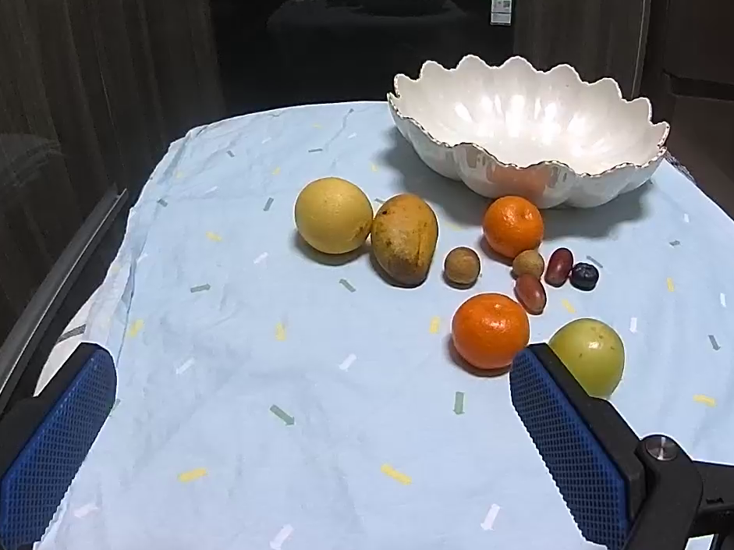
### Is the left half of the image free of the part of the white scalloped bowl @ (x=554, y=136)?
yes

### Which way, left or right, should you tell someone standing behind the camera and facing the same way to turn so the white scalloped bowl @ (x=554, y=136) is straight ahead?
right

